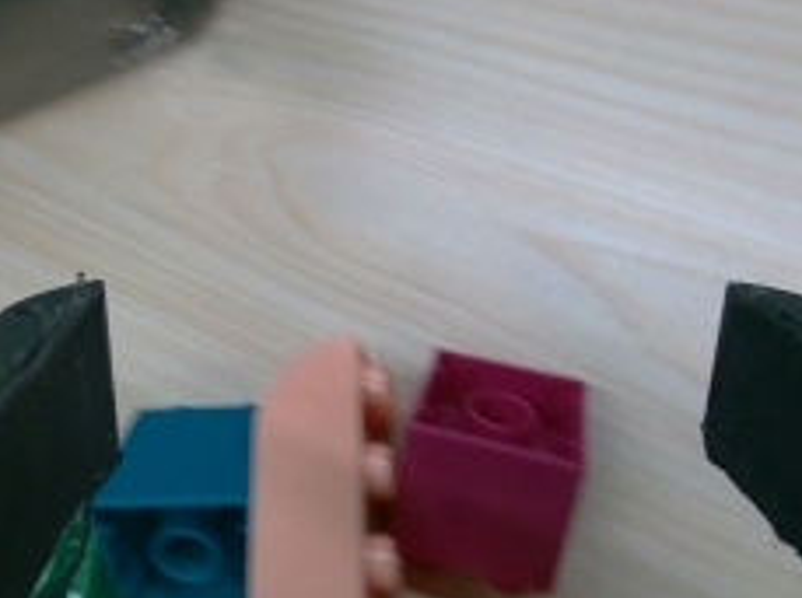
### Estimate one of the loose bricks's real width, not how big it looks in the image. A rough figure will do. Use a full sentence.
One of the loose bricks has a width of 0.03 metres.

